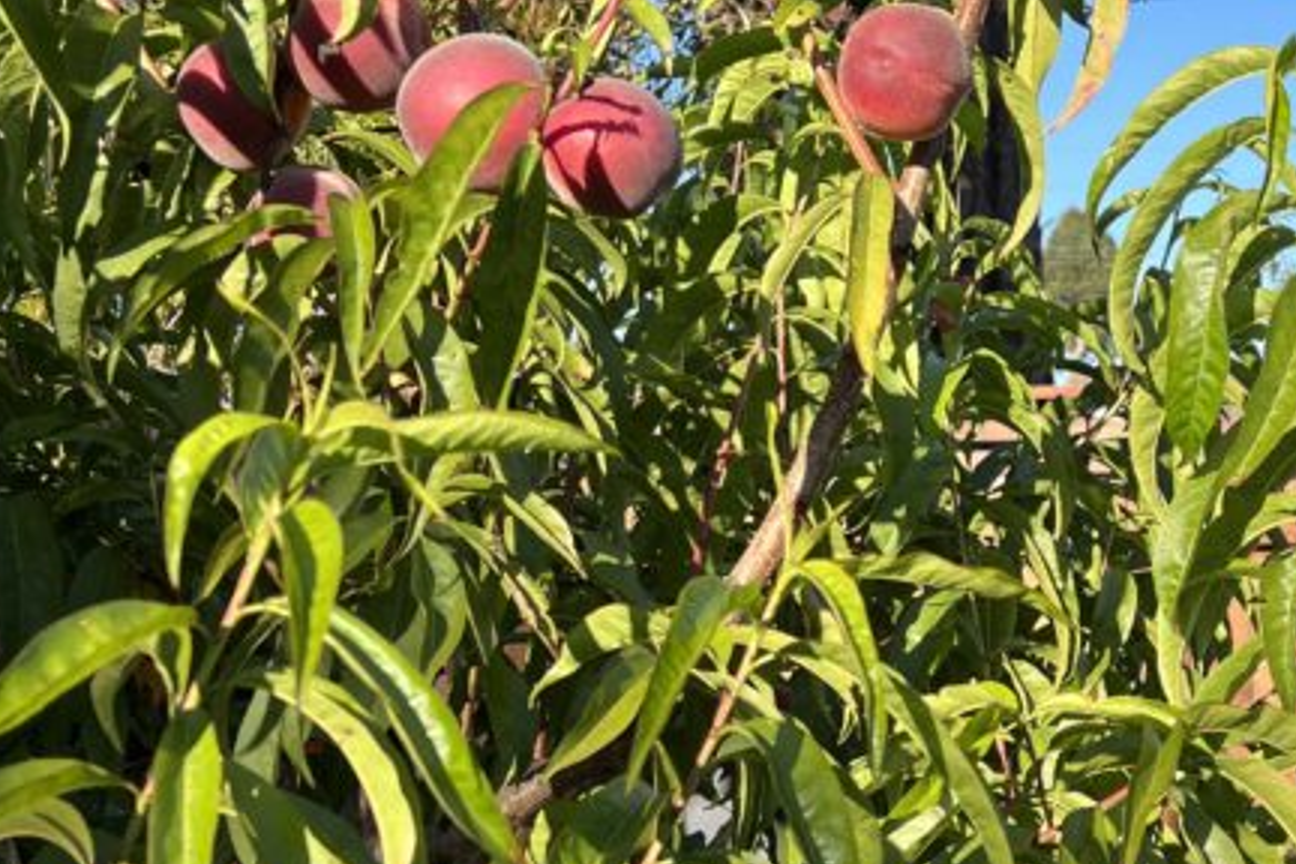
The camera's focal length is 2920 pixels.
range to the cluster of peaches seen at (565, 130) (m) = 1.2
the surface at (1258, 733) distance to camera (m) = 1.2
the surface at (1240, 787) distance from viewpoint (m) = 1.2
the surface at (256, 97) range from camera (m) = 1.2
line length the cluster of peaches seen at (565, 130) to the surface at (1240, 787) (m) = 0.4
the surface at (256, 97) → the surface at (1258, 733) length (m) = 0.5
